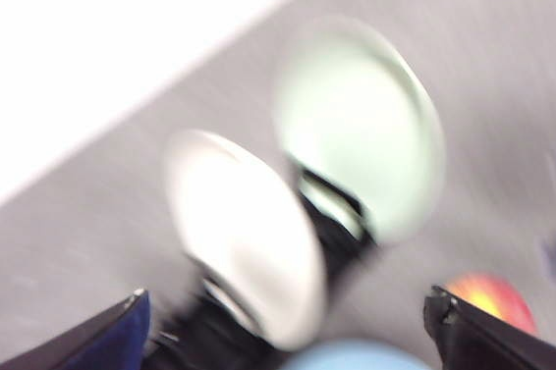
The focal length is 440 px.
With respect to the fingers, the blurred rack seen at (204, 350) is located on the left.
